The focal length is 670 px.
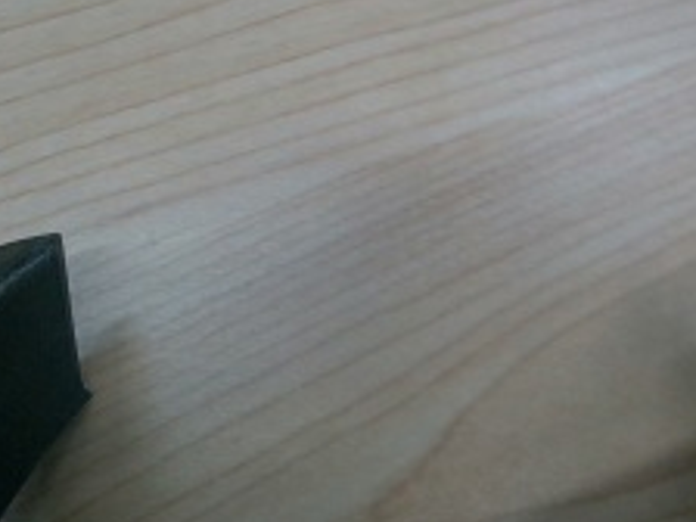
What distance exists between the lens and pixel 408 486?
0.097m

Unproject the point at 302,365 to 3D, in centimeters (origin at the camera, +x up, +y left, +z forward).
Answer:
(-1.6, 0.7, 10.3)

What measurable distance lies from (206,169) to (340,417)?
0.048 meters

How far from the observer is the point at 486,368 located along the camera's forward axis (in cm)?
10.4

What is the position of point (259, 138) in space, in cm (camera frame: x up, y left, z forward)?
(2.2, 1.6, 11.8)

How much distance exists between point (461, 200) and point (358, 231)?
0.019m

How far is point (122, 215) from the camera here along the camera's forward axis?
111mm

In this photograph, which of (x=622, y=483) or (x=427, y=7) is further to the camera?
(x=427, y=7)

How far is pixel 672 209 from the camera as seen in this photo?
0.379 feet

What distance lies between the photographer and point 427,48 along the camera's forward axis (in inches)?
5.00

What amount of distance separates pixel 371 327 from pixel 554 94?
0.057 metres

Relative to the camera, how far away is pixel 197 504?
9.6cm

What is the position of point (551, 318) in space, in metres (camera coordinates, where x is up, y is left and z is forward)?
(-0.009, -0.032, 0.108)

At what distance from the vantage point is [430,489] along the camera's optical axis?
0.320 feet

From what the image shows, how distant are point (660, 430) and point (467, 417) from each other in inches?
1.14

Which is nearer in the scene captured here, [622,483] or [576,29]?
[622,483]

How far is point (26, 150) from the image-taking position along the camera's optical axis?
11.5cm

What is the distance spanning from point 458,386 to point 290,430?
1.03 inches

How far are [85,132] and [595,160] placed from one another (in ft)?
0.295

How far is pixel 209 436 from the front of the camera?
0.099m

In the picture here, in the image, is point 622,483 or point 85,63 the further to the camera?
point 85,63
